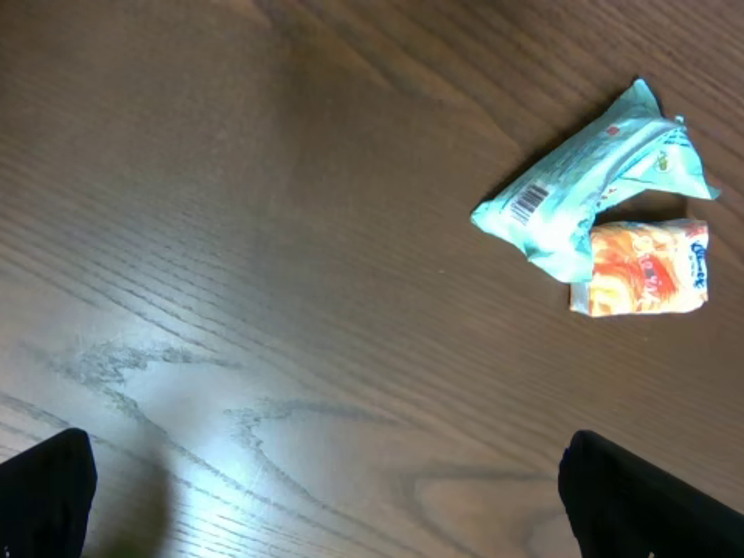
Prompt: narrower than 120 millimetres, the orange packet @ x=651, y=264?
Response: yes

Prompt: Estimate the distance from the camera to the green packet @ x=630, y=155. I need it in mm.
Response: 261 millimetres

